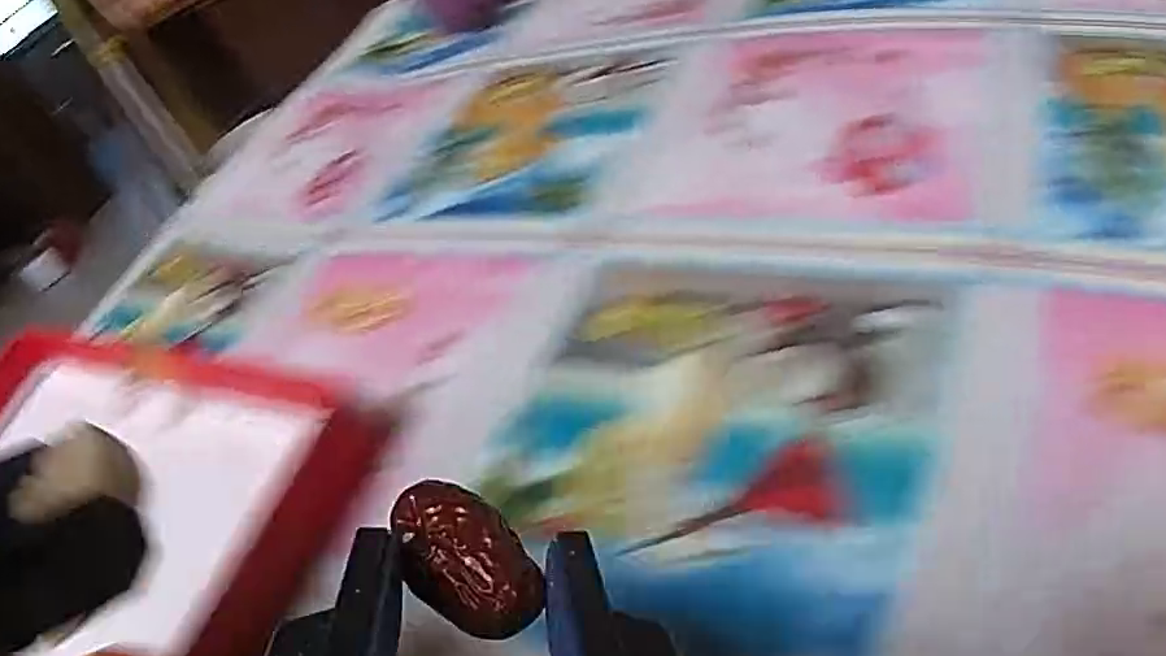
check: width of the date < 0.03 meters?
Yes

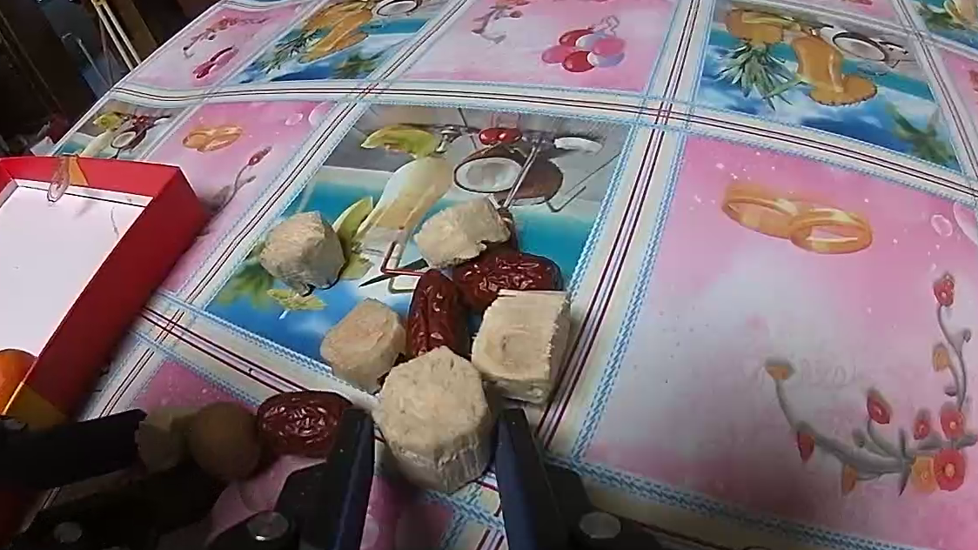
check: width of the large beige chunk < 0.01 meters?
No

